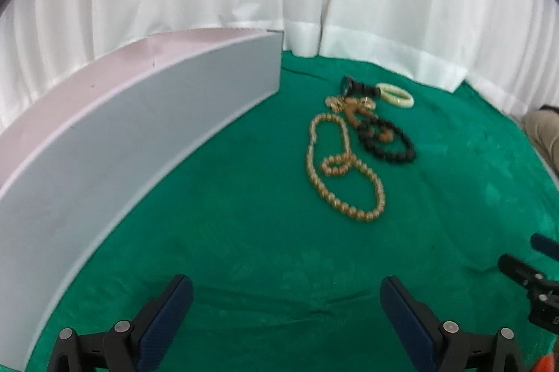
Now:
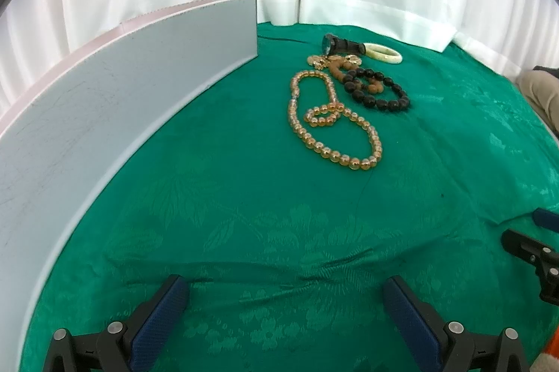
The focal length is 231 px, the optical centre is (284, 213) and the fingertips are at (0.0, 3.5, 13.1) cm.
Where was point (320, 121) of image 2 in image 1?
[333, 171]
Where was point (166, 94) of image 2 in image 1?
[195, 126]
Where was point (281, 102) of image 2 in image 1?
[300, 148]
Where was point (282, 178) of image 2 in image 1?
[297, 225]
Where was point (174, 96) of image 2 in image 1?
[201, 128]
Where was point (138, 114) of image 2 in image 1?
[168, 144]
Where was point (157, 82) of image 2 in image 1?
[188, 115]
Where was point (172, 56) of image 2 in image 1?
[203, 90]
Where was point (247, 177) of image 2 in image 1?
[267, 221]
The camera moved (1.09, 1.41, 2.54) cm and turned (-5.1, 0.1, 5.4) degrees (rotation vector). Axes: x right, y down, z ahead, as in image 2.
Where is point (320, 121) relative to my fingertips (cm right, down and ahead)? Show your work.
Same point in image 1: (333, 171)
Lens distortion: too large to triangulate
Estimated depth ~ 17.2 cm
Right of the camera ~ 2.9 cm
Down from the camera ~ -7.3 cm
From the fingertips = (right, down, depth) - fingertips = (2.9, -7.3, 17.2) - (0.0, 3.5, 13.1) = (2.9, -10.8, 4.1) cm
Is that point where the fingertips would close? no
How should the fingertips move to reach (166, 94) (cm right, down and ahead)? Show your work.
Same point in image 1: (195, 126)
Lens distortion: too large to triangulate
Estimated depth ~ 16.7 cm
Right of the camera ~ -10.5 cm
Down from the camera ~ -10.7 cm
From the fingertips = (right, down, depth) - fingertips = (-10.5, -10.7, 16.7) - (0.0, 3.5, 13.1) = (-10.5, -14.2, 3.6) cm
Is that point where the fingertips would close? no
